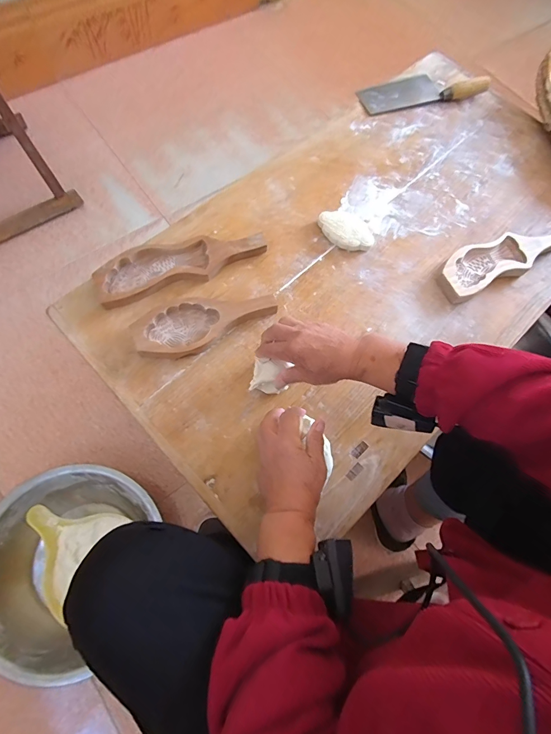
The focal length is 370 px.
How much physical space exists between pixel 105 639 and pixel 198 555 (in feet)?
0.33

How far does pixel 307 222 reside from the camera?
0.65 metres

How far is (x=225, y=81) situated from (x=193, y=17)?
246 mm

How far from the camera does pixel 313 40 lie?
1.28 m

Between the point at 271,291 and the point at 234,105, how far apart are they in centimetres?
92.3

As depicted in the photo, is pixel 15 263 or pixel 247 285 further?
pixel 15 263

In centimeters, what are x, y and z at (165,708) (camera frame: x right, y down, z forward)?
(-9.4, 29.1, 31.8)

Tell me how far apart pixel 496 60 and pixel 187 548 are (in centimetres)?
178.2

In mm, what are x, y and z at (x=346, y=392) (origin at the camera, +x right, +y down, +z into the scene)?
(105, 38, 550)

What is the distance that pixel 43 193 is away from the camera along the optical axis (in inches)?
39.91

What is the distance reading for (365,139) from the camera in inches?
28.74

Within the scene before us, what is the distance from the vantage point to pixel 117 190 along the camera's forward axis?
3.282ft

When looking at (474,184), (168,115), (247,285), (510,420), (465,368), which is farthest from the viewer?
(168,115)

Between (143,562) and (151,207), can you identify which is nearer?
(143,562)

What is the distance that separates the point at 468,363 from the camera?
0.35m

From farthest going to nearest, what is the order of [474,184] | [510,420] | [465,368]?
[474,184], [465,368], [510,420]

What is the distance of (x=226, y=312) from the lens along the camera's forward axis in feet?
1.80

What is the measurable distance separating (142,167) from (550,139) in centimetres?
98.8

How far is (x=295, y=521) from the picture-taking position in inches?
15.03

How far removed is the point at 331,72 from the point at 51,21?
2.712 ft

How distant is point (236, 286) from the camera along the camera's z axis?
1.954ft

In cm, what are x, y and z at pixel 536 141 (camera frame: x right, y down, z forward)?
(52.6, -45.4, 74.9)
